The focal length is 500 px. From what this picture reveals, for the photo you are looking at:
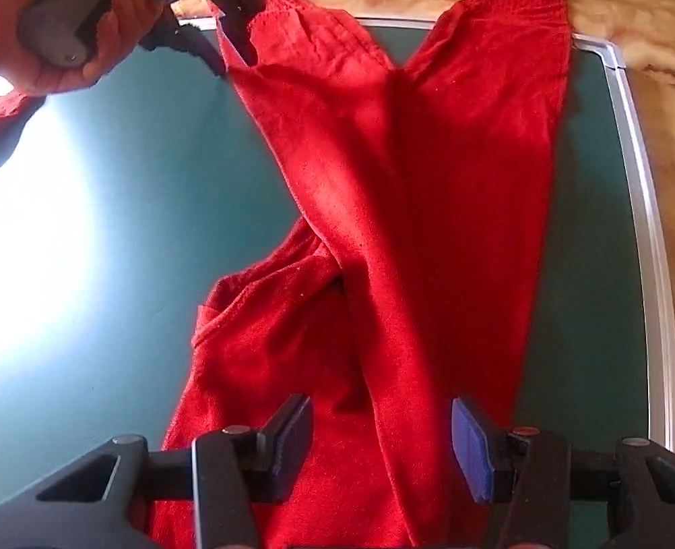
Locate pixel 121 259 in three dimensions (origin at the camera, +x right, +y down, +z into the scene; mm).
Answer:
(-129, -10, 280)

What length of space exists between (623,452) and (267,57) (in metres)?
0.38

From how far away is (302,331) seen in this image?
0.21 meters

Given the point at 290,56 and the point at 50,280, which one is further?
the point at 290,56

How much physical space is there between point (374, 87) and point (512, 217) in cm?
13.3

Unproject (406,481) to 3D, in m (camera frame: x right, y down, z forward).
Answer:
(0.022, 0.067, 0.151)

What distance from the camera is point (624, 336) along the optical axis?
21.0 centimetres

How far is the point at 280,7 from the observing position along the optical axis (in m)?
0.45

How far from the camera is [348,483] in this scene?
7.24 inches

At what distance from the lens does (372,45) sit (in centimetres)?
36.0

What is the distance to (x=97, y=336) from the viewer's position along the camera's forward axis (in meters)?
0.25

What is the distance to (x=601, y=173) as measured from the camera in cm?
26.9

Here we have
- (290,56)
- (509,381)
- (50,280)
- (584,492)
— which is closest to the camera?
(584,492)

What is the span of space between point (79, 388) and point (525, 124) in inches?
11.99

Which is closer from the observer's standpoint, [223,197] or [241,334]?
[241,334]

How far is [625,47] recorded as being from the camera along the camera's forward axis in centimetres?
36.5

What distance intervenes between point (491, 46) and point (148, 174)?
0.27 m

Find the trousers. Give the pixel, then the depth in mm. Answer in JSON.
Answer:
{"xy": [414, 184], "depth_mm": 270}
